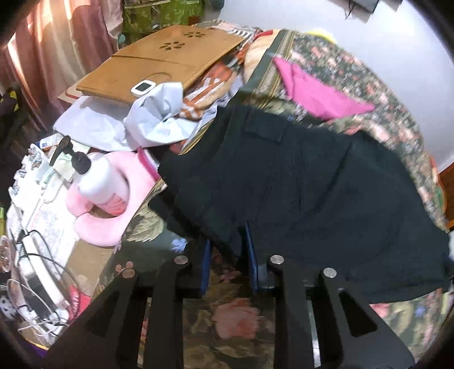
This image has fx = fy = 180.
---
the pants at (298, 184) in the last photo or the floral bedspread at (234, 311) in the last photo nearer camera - The floral bedspread
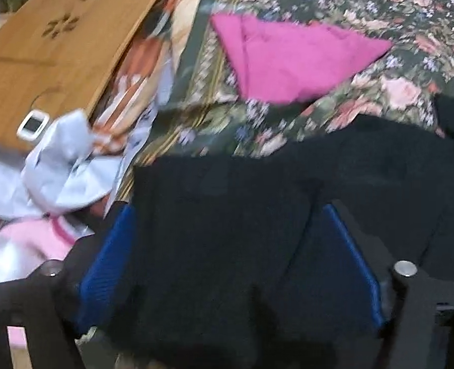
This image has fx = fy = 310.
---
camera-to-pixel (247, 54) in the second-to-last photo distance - 16.0 in
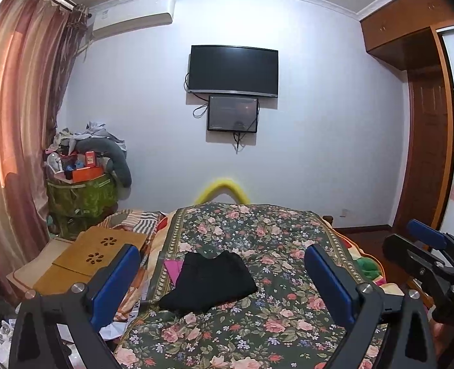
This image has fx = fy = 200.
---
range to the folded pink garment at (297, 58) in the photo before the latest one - 16.8 in
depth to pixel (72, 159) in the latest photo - 52.1 in
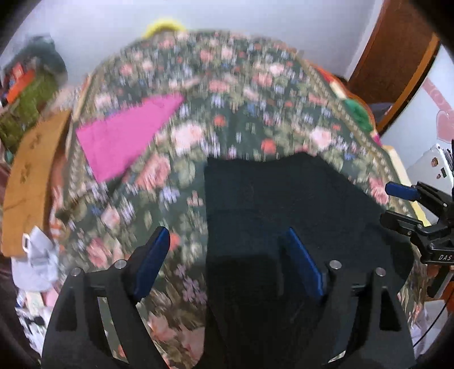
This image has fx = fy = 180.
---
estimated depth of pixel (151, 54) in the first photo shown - 14.0 in
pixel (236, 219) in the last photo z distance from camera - 6.6 in
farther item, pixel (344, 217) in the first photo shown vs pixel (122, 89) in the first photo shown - Pixel (122, 89) in the first photo shown
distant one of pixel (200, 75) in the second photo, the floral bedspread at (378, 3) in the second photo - The floral bedspread at (378, 3) in the second photo
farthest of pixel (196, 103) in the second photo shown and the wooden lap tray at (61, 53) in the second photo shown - The wooden lap tray at (61, 53) in the second photo shown
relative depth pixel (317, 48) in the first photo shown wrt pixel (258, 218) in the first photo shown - 11.7 in
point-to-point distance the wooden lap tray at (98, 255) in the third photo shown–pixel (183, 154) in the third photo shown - 45.7 in
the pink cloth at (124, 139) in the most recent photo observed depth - 12.3 in
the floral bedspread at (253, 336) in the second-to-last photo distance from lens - 12.5 in
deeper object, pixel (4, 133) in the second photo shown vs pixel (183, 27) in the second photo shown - Pixel (183, 27) in the second photo shown
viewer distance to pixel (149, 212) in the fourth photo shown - 7.8 in
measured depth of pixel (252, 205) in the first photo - 5.7 in
